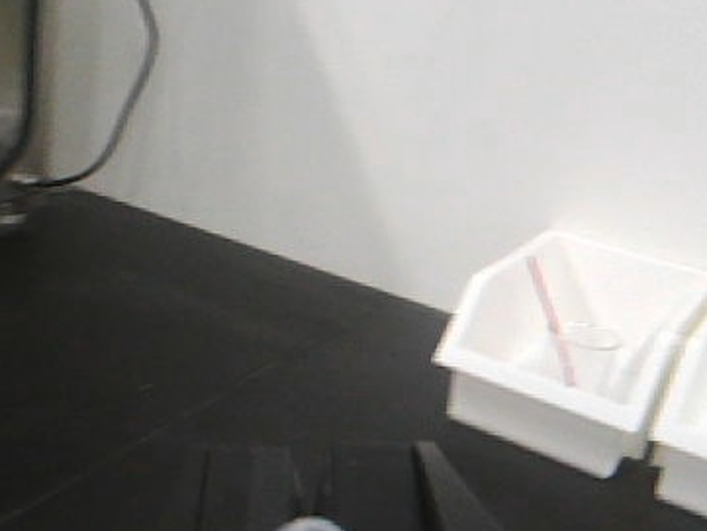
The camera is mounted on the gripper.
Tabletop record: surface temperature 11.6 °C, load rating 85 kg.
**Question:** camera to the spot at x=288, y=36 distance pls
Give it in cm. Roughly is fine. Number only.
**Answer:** 99

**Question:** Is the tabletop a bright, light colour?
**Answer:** No, it's black.

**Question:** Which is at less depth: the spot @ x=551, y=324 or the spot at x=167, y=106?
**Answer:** spot @ x=551, y=324

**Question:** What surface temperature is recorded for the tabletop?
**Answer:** 11.6 °C

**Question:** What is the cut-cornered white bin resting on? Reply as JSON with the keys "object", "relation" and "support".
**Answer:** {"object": "white bin", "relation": "on", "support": "black tabletop"}

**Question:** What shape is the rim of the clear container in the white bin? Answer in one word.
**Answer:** Round

